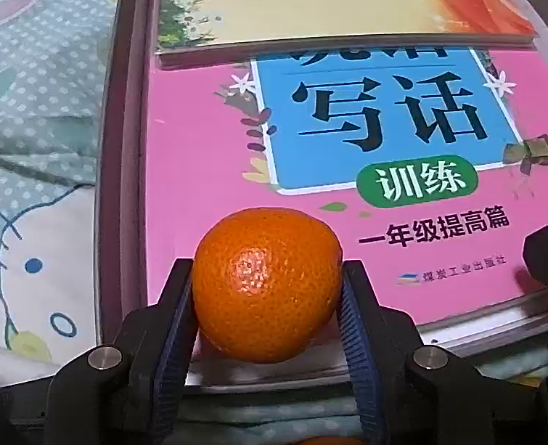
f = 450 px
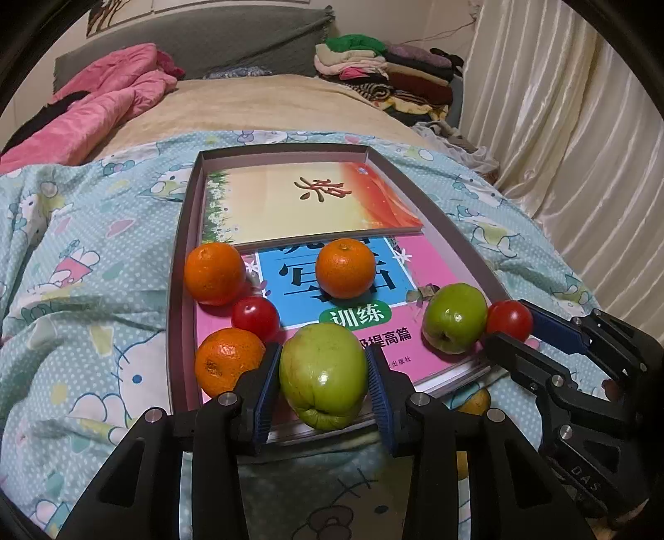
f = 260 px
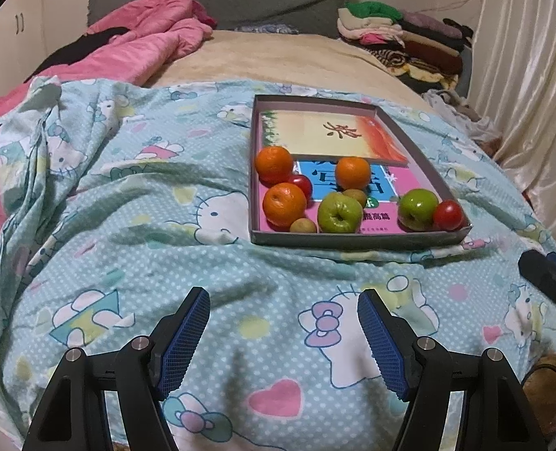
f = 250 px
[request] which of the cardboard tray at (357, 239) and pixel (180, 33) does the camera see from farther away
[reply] pixel (180, 33)
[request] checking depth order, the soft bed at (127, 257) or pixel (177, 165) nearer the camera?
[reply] soft bed at (127, 257)
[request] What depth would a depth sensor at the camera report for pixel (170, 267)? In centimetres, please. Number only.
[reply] 18.5
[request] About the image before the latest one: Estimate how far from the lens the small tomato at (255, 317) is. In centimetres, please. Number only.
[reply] 13.1
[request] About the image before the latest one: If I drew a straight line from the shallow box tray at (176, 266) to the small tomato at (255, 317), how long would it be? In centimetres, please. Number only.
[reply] 6.5
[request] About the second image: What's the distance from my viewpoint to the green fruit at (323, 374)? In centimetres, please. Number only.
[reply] 9.2
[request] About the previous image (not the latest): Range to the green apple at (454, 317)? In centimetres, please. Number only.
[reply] 13.8
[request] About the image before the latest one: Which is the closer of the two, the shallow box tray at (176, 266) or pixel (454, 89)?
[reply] shallow box tray at (176, 266)
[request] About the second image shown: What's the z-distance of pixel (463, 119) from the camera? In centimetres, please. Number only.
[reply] 127.9
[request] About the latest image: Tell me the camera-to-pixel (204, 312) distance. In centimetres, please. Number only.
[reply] 10.4
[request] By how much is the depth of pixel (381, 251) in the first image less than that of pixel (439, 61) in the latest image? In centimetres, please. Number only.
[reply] 103.8
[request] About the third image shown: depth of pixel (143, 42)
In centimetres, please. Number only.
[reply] 53.5
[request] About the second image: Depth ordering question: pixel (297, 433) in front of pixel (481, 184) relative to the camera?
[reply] yep
